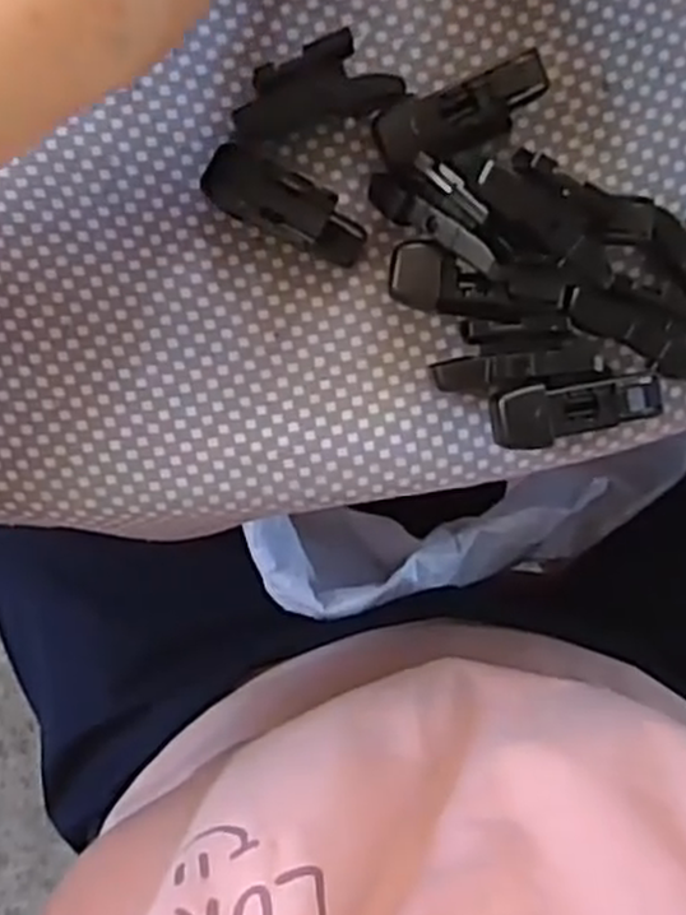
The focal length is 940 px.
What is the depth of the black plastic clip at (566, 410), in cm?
26.0
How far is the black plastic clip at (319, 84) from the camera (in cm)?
25.7
